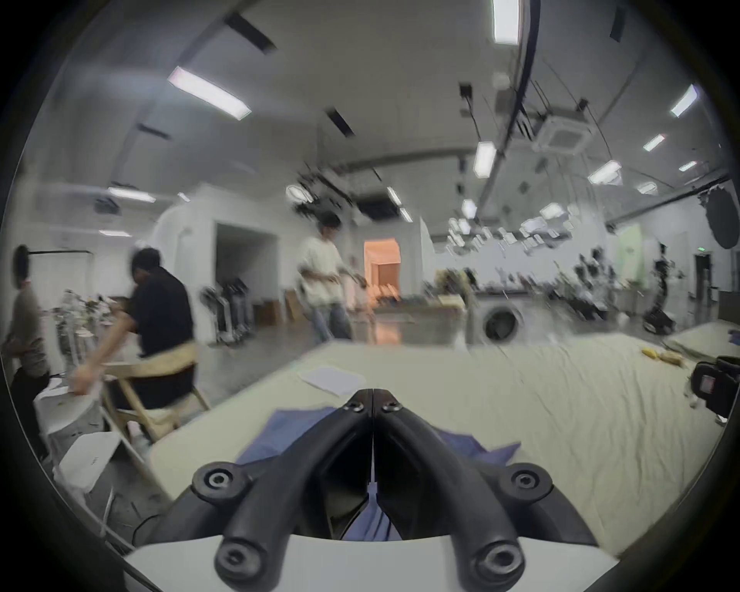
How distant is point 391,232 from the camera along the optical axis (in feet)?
23.27

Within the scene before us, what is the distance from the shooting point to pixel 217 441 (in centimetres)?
36.2

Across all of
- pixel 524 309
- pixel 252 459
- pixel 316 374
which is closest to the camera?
pixel 252 459

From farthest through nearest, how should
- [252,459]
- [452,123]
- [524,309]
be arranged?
1. [452,123]
2. [524,309]
3. [252,459]

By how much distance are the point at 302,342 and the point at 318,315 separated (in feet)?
5.60

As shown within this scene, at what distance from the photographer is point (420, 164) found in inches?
271.91

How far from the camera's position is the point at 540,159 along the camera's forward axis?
5277mm

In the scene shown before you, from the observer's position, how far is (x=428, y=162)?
672.3 centimetres

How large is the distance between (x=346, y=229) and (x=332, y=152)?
263.9 cm

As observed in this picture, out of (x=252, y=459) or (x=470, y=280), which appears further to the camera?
(x=470, y=280)

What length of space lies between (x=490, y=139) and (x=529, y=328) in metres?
6.22

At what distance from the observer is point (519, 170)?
247.35 inches

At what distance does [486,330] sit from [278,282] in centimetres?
484.7

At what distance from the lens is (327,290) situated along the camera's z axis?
6.755ft

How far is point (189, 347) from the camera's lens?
2.496 feet

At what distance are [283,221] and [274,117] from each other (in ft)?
9.44

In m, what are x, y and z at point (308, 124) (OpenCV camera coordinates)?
(-1.642, -4.590, 4.494)

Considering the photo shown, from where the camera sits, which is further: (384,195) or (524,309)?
(384,195)

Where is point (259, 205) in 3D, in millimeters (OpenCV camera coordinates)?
(-2677, -2201, 4570)

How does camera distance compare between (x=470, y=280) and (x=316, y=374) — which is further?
(x=470, y=280)

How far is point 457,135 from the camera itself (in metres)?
4.94

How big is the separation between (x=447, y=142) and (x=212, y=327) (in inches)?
304.77

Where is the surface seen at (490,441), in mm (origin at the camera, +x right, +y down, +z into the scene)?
(275, 333, 380)
